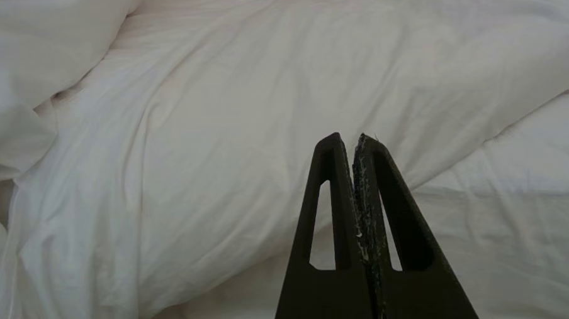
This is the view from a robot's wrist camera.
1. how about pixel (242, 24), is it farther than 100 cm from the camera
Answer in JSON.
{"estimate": false}
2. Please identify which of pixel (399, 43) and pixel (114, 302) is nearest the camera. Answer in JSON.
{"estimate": "pixel (114, 302)"}
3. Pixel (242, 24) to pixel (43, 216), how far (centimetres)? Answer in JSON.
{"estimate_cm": 30}
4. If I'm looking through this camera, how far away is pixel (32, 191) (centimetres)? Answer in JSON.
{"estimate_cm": 38}
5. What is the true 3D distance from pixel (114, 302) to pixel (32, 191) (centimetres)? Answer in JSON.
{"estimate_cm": 13}
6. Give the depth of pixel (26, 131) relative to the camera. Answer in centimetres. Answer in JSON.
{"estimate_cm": 38}
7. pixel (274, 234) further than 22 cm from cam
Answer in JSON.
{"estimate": true}
